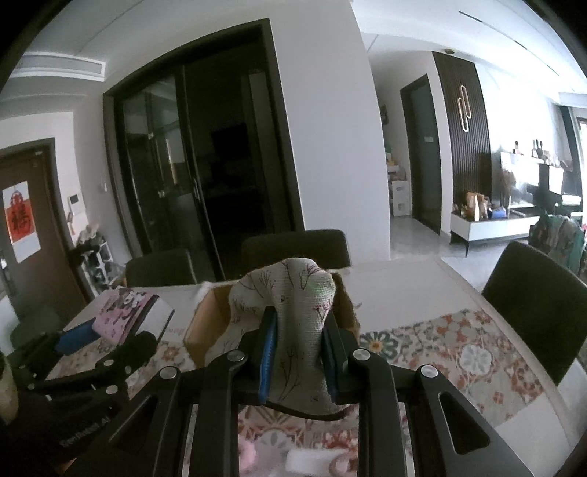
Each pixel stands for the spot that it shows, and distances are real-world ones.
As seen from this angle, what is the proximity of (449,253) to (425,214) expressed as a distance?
111.3 centimetres

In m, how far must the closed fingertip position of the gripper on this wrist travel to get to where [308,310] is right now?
0.029

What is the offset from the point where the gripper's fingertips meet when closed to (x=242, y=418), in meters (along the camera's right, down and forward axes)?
(-0.089, 0.230, 0.155)

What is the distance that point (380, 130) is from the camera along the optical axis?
1232mm

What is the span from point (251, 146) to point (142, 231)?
3.977ft

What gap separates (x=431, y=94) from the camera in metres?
1.826

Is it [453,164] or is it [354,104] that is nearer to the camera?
[354,104]

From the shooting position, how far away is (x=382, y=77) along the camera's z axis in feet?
8.528

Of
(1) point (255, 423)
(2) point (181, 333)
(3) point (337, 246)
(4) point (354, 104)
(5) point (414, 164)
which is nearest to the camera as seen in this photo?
(1) point (255, 423)

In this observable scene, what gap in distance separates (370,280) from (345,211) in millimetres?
927

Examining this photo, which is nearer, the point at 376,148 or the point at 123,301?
the point at 123,301

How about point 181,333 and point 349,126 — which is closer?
point 181,333

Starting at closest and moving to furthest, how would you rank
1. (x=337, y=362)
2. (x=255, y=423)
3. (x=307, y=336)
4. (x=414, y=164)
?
(x=337, y=362), (x=307, y=336), (x=255, y=423), (x=414, y=164)

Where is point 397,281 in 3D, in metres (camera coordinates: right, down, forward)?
(0.278, 0.078, 0.578)

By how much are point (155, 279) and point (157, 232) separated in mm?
1149

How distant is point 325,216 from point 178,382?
1.461 m

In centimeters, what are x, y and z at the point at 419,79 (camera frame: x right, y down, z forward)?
(157.1, -221.6, 193.7)

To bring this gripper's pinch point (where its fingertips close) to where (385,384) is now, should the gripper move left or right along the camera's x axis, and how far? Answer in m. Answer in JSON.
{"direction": "right", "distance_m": 0.028}

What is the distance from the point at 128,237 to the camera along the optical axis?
159.1 centimetres

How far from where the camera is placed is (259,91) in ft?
4.275

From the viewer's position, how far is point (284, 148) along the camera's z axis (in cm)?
130.5

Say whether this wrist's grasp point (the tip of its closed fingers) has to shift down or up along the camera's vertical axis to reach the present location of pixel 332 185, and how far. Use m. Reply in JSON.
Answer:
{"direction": "up", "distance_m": 0.466}

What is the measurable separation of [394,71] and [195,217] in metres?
3.357

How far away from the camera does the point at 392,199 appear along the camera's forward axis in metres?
3.304

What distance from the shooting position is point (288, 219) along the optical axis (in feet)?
5.407

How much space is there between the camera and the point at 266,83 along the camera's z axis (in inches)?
50.01

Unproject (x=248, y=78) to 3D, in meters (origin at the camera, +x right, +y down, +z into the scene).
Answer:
(-0.351, -1.267, 1.258)
